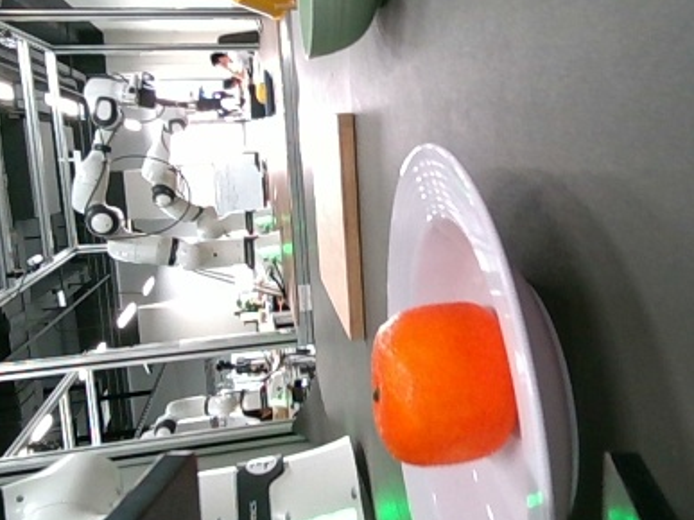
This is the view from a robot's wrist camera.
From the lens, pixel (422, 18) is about 39.9 centimeters away.
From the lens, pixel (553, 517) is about 17.5 centimeters away.
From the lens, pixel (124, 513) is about 13.2 centimeters away.
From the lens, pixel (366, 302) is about 70.5 centimeters away.
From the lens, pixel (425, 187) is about 29.6 centimeters away.
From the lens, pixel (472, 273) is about 30.4 centimeters away.
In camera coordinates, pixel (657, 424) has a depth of 18.4 centimeters.
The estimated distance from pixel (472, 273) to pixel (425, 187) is 4.4 centimeters.
